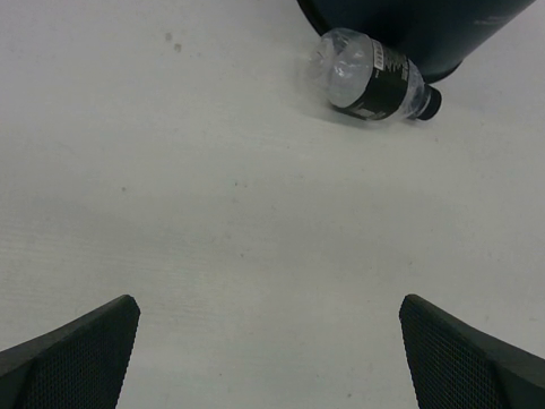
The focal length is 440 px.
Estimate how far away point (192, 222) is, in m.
0.34
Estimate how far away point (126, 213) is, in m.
0.32
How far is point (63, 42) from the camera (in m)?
0.33
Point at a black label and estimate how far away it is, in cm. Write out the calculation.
Pixel: (385, 92)
Opposite edges: (363, 119), (396, 53)
Span in pixels = sqrt((396 - 363)**2 + (119 - 53)**2) = 74 px
True span ~ 6.1 cm
Depth = focal length * true span / span in pixels = 440 * 6.1 / 74 = 36.3 cm
